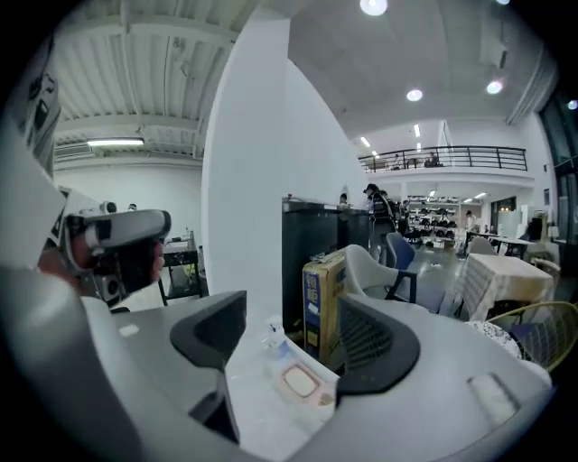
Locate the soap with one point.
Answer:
[301, 382]

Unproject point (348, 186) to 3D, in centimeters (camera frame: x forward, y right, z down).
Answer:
(259.2, 112.0, -81.4)

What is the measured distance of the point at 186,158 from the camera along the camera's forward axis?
2.55 m

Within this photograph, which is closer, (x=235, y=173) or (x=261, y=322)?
(x=235, y=173)

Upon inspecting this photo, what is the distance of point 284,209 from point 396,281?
0.82 metres

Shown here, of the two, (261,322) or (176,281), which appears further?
(176,281)

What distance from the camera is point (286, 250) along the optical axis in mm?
745

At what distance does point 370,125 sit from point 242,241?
21.078ft

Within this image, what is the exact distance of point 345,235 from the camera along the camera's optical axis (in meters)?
1.30

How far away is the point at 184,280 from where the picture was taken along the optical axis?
152.9cm

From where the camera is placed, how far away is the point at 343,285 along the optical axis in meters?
0.78

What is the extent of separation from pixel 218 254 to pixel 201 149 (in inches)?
122.06

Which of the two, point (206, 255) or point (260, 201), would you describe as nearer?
point (206, 255)

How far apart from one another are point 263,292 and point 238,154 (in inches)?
17.94

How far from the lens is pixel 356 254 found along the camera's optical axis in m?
0.68

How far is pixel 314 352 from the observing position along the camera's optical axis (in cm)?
70.1

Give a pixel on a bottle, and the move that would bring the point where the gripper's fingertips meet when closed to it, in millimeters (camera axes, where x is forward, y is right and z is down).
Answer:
(275, 335), offset (245, -48, 282)

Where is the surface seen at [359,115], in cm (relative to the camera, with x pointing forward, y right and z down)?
(413.6, 263.2, -438.5)

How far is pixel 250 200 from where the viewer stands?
1.281ft
